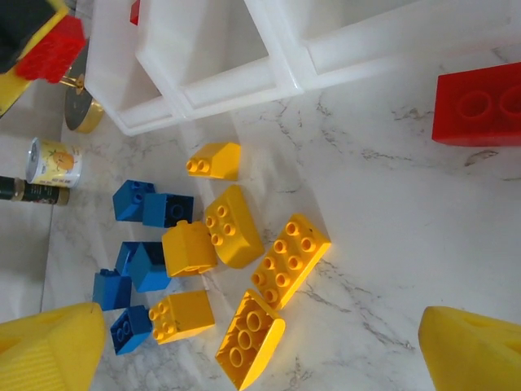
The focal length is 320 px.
If the picture were flipped upside down, would the yellow brick located at (x=181, y=315) be above the red lego located at (x=478, y=102)?
yes

Which would a lidar pulse from the camera bounce back from later: the red lego located at (x=478, y=102) or the yellow brick located at (x=181, y=315)?
the yellow brick

Suppose the planner flips the frame vertically. Which side, right or left, holds the yellow brick located at (x=181, y=315)?
left

With sorted(objs, key=lambda o: -o.x), would the yellow brick located at (x=181, y=315) appear after or before a detection at the image's centre column?
after

Coming at the red lego located at (x=478, y=102) from the same side as the yellow lego located at (x=256, y=330): is that the left or right in the camera image?
left

When the red lego located at (x=478, y=102) is spotted before the yellow lego located at (x=256, y=330) during a straight side-to-side glance across the photo, toward which side, right or left, is the glance moving?
left

